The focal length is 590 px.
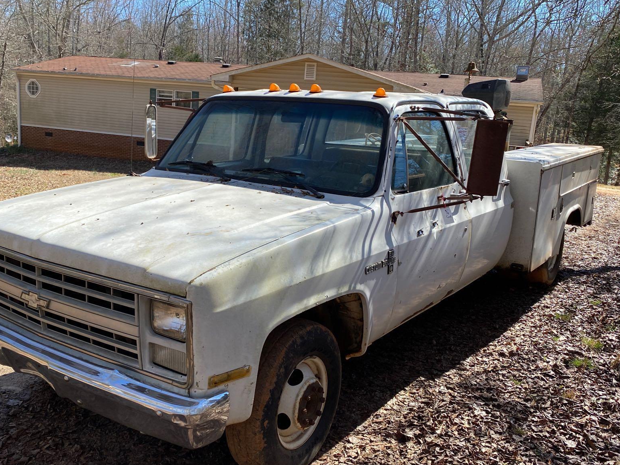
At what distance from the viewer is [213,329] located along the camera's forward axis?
251cm

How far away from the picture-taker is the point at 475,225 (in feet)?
16.0

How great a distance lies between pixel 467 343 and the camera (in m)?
5.41

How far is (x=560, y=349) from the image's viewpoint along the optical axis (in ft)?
17.5

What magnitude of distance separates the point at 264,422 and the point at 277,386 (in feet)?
0.62

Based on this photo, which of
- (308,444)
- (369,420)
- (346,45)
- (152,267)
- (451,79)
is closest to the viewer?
(152,267)

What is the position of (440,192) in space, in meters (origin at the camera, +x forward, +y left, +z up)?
(4.44, -0.98, 0.30)

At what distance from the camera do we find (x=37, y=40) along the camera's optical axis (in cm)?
4176

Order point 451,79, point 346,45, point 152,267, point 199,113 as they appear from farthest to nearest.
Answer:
point 346,45 → point 451,79 → point 199,113 → point 152,267

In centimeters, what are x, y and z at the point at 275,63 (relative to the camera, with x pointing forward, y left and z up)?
(1953, 115, 559)

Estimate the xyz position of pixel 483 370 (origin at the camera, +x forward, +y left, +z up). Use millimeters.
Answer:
(4845, -1425, -1135)

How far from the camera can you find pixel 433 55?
143 ft

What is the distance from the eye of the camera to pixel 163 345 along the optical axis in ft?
8.46

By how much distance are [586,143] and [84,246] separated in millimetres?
36710

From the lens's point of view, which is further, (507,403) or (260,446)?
(507,403)

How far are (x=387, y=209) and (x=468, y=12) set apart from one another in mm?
35456

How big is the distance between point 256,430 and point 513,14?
14.0 m

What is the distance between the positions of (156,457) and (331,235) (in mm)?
1703

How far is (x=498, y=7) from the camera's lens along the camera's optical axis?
10721 mm

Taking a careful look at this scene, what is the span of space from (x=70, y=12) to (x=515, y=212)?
41514 millimetres

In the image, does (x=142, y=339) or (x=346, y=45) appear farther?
(x=346, y=45)

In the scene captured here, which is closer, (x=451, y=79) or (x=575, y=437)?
(x=575, y=437)

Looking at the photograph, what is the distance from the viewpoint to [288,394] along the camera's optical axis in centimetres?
311
